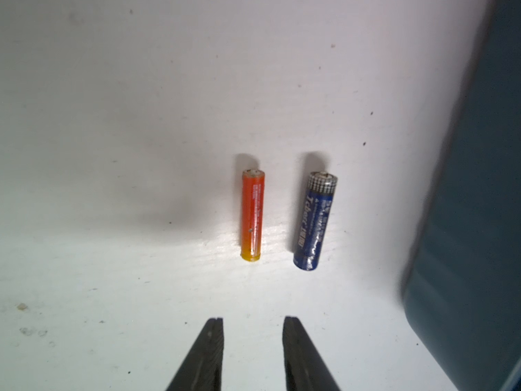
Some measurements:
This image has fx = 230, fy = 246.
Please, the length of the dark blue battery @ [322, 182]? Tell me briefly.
It's 0.048 metres long.
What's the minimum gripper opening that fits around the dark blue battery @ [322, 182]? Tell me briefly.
That'd be about 0.012 metres.
